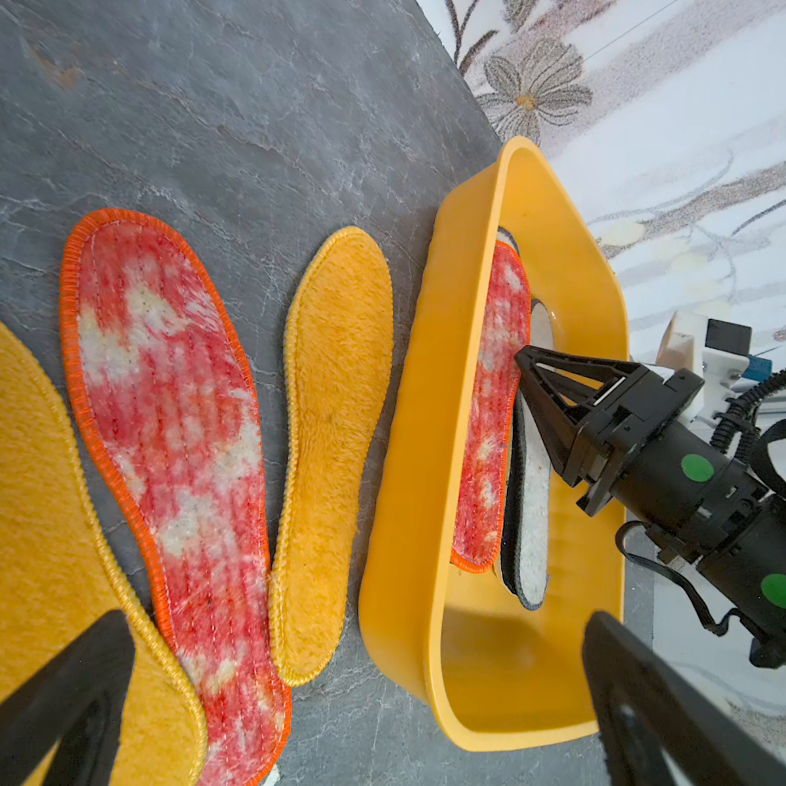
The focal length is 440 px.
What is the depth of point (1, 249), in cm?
15.5
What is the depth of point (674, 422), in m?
0.248
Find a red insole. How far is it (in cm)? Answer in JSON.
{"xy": [161, 388], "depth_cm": 18.3}
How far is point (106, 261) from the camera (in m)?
0.173
